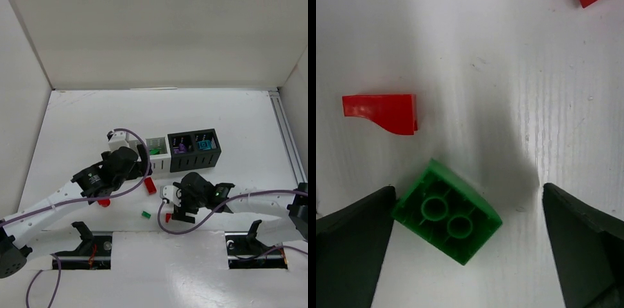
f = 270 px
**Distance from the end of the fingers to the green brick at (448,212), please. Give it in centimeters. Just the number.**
2.3

